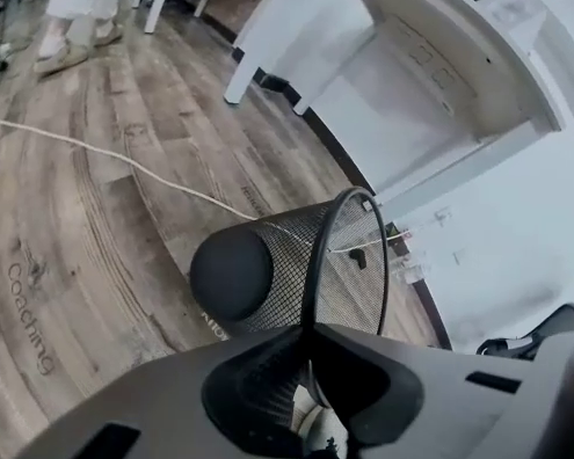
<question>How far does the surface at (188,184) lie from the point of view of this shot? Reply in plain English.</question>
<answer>From the viewpoint of this photo, the surface at (188,184) is 0.400 meters away.</answer>
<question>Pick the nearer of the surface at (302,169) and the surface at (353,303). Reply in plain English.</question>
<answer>Measured from the camera, the closer of the surface at (302,169) and the surface at (353,303) is the surface at (353,303).</answer>
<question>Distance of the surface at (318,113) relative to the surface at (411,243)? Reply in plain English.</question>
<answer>Going straight from the surface at (411,243) to the surface at (318,113) covers 0.948 meters.</answer>
